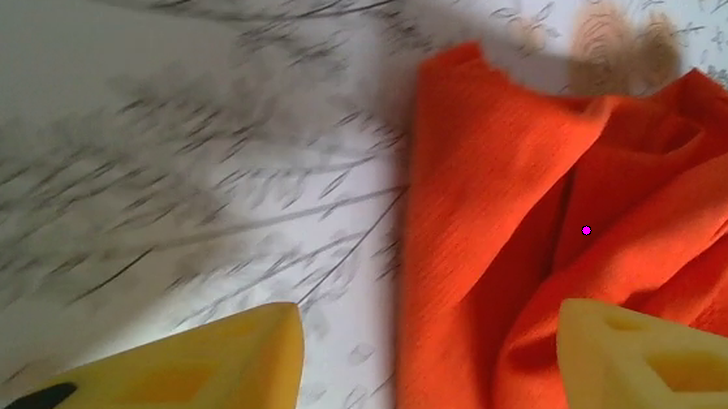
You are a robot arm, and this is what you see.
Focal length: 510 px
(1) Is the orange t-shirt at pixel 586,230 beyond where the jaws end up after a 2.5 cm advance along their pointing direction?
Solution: yes
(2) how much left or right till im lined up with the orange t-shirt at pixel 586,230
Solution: right: 4.9 cm
